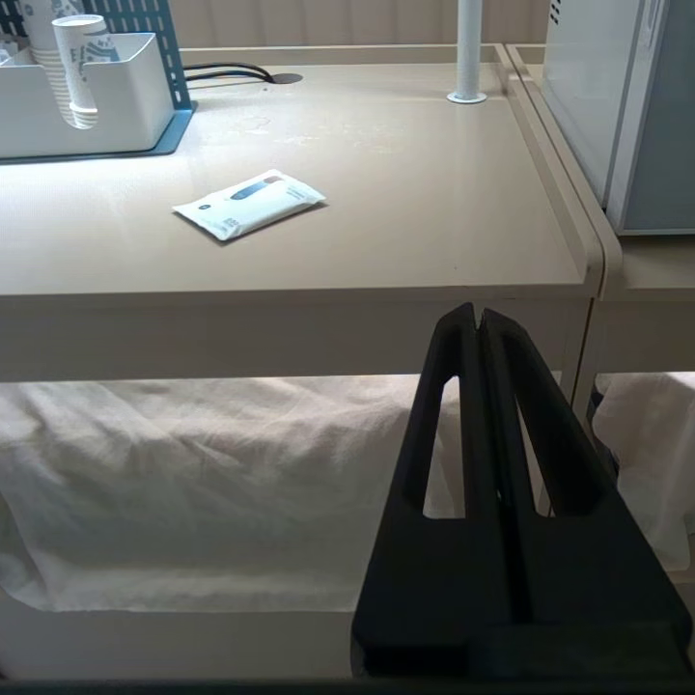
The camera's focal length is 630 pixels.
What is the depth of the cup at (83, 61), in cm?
66.5
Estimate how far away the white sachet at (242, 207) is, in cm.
65.2
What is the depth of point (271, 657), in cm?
95.5
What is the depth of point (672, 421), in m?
0.839
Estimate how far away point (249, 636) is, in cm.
90.5
